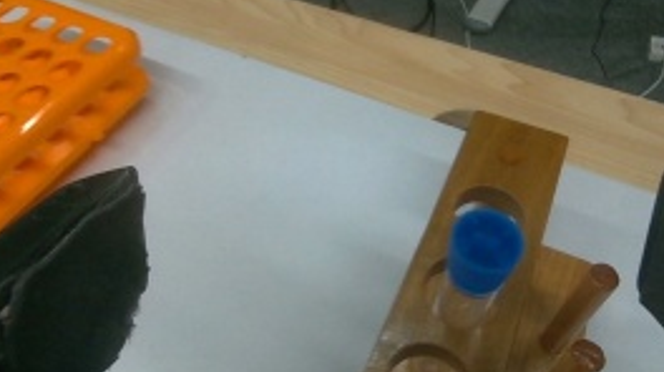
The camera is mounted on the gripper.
grip width for the blue cap at x=486, y=245: 2 centimetres.
range to the blue cap at x=486, y=245: 12 centimetres.
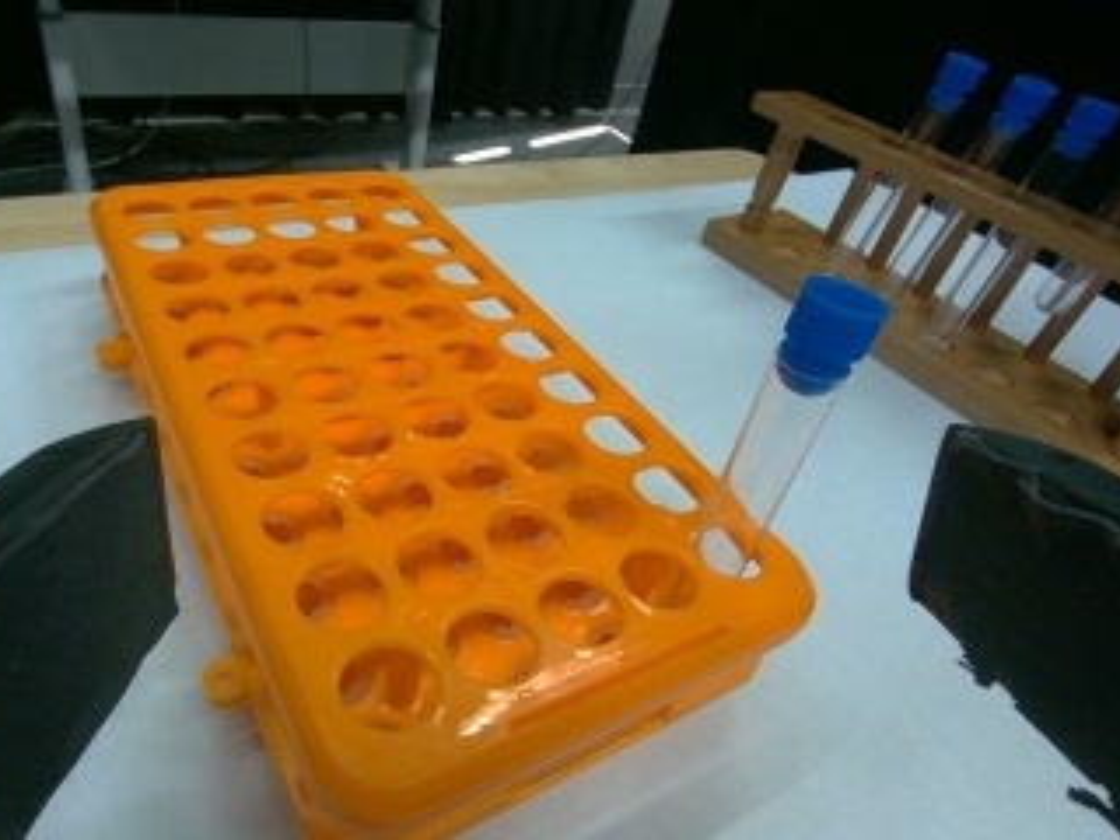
range to the wooden tube rack at x=995, y=376: 34 centimetres.
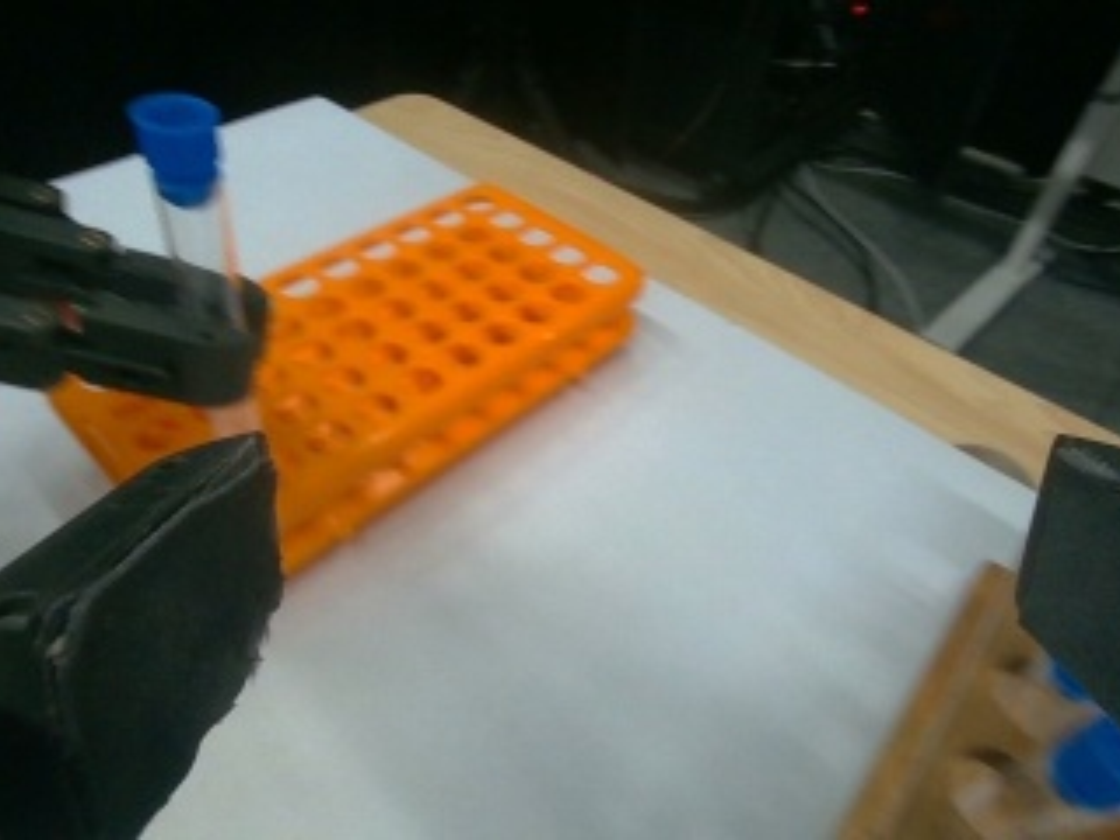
range to the blue cap at x=176, y=120: 16 centimetres.
